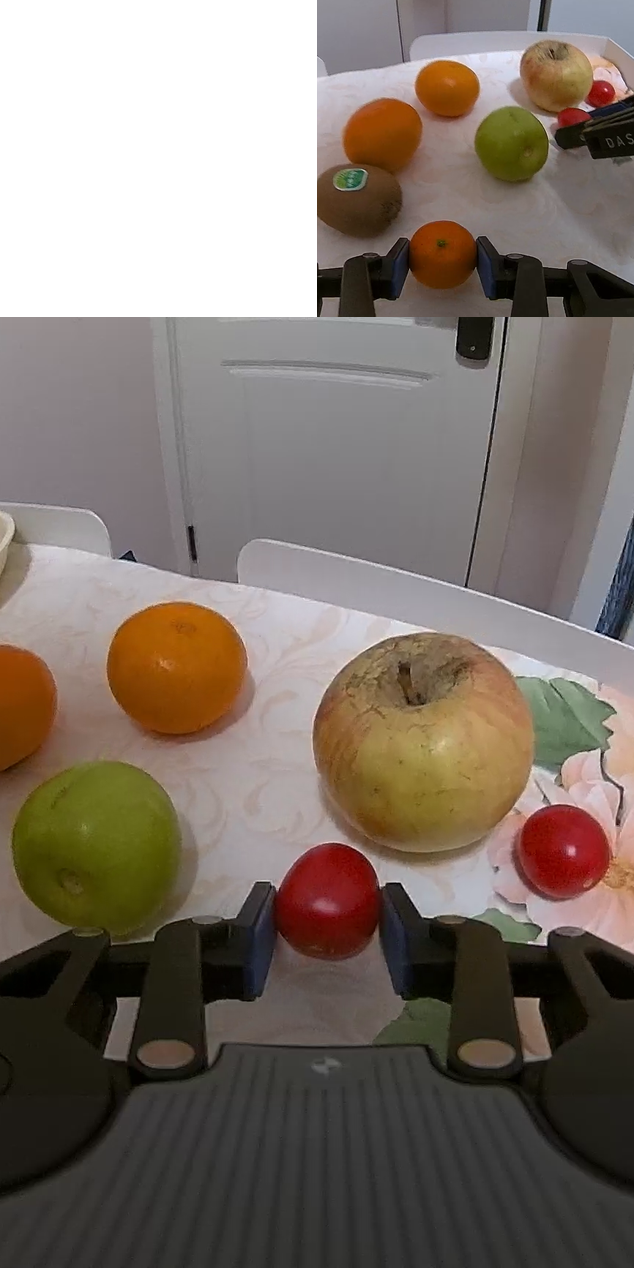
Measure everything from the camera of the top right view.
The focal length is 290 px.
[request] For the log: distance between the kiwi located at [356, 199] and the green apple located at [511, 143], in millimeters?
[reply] 104 millimeters.
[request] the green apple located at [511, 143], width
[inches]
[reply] 2.1 inches.
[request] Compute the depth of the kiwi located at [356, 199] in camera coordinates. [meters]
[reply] 0.167 meters.
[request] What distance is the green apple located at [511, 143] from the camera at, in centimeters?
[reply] 18.8 centimeters.
